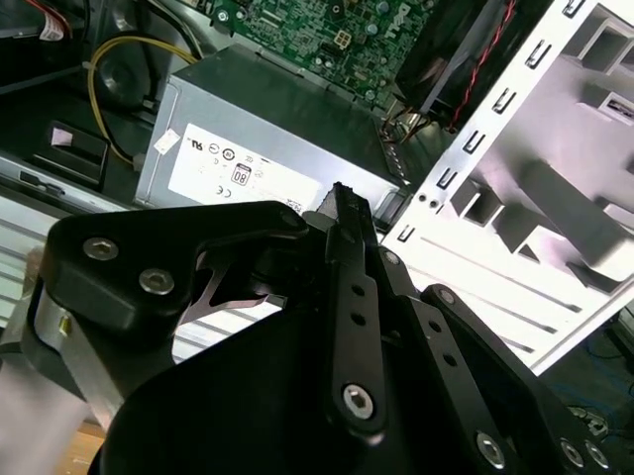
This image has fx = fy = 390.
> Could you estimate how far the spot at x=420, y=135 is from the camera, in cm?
28.2 cm
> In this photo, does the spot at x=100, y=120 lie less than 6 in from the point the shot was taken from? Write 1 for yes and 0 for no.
0
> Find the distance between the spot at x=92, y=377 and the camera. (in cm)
7.0 cm
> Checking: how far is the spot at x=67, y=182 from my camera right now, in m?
0.217 m
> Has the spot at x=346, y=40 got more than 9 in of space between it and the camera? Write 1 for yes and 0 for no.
1
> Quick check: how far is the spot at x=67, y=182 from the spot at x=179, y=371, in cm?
20.0 cm
